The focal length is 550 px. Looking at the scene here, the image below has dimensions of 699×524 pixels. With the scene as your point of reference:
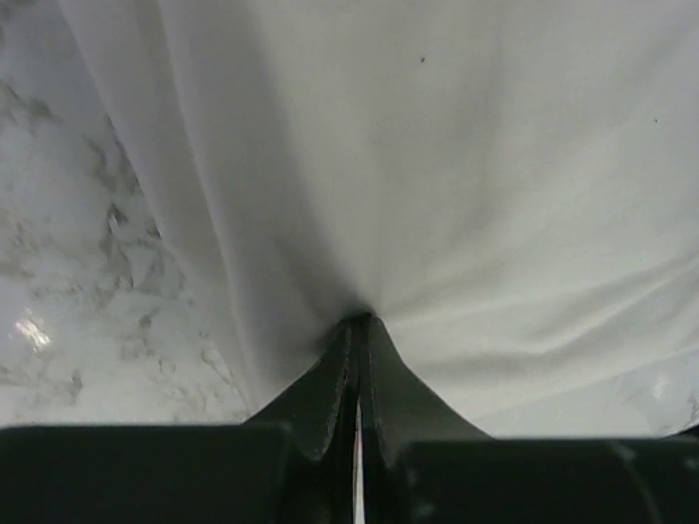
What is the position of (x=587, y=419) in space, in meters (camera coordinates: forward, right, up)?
(0.251, 0.111, -0.074)

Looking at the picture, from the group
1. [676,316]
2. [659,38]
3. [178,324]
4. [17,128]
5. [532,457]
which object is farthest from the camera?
[676,316]

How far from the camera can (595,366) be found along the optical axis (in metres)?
0.200

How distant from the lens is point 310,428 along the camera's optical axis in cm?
7.5

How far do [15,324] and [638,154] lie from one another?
0.151 m

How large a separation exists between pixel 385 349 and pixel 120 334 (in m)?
0.064

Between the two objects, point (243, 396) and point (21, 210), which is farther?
point (243, 396)

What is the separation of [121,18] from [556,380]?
7.09 inches

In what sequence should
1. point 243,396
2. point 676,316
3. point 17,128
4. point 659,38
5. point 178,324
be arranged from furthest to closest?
point 676,316, point 243,396, point 178,324, point 659,38, point 17,128

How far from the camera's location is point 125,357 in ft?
0.448

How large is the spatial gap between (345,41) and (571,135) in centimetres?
6.0

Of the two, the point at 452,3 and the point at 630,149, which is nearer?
the point at 452,3

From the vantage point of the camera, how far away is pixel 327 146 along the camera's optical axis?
4.24 inches

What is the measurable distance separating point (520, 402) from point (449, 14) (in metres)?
0.155

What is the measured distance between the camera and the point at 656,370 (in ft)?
0.778

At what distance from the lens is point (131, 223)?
110 millimetres

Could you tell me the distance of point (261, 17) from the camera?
88 millimetres

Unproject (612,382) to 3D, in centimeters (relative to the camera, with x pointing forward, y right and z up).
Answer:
(23.0, 11.3, -5.2)

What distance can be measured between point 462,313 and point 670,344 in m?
0.108

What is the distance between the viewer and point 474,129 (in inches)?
4.52

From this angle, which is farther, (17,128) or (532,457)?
(17,128)

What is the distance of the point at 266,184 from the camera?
4.32 inches

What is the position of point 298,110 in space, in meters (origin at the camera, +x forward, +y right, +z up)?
(0.101, -0.009, 0.028)
